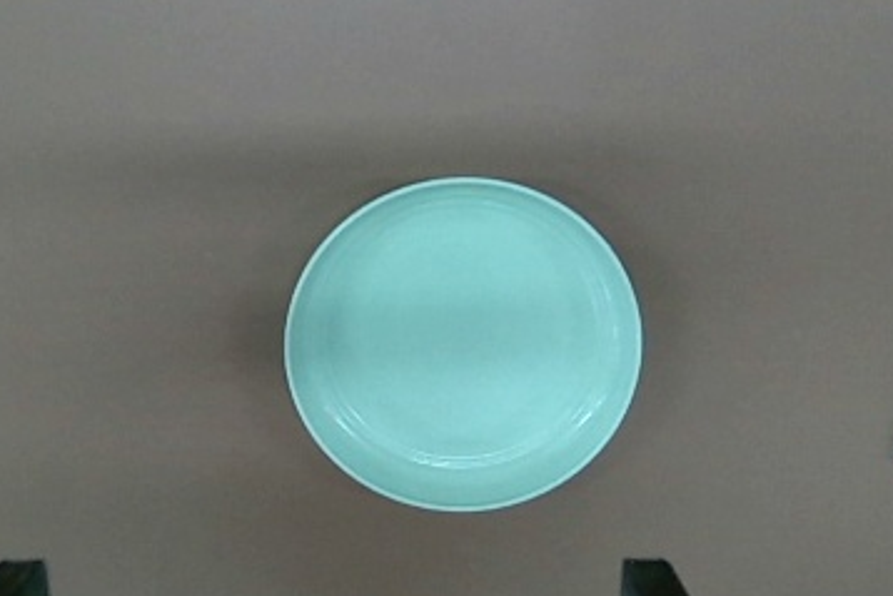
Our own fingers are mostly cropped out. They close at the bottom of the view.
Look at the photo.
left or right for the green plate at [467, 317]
Pretty sure it's right.
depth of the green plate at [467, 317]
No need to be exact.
It's about 22 in away.
